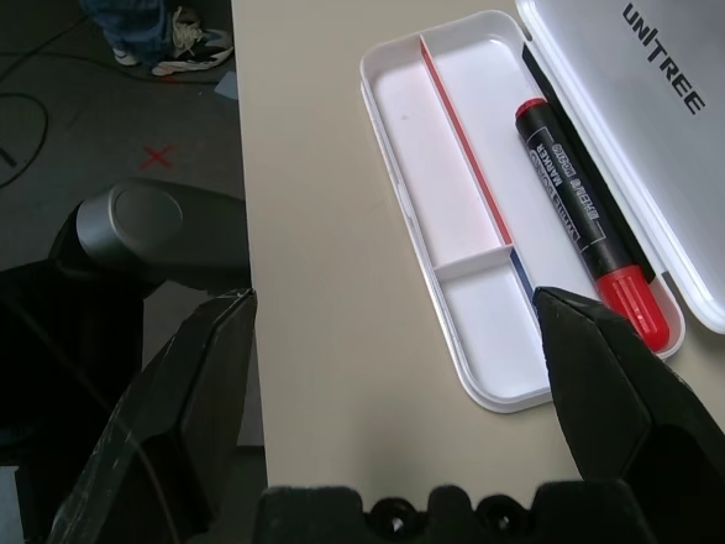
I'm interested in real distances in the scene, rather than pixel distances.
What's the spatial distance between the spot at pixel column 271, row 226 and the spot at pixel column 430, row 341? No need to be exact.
They're about 10 centimetres apart.

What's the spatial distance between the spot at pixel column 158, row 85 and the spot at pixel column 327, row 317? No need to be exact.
They're about 136 centimetres apart.

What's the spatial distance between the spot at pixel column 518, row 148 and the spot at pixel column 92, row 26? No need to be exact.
They're about 172 centimetres apart.

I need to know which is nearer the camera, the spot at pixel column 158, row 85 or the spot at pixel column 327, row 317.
The spot at pixel column 327, row 317 is the nearer one.

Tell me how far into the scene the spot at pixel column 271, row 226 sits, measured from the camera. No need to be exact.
Estimated at 24 centimetres.

